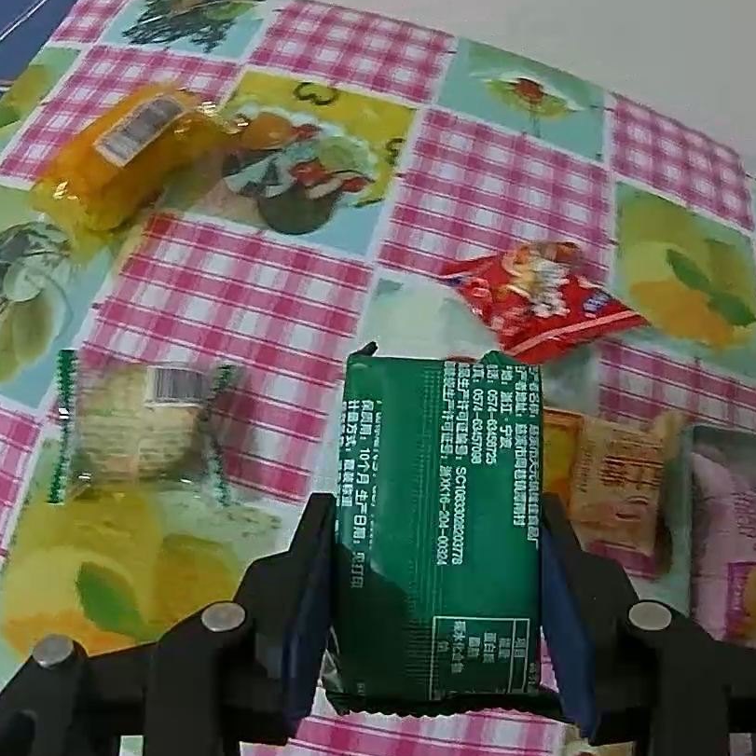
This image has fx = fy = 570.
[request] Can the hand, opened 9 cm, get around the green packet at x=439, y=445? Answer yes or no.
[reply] yes
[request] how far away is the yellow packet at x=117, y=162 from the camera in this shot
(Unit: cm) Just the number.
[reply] 22.8
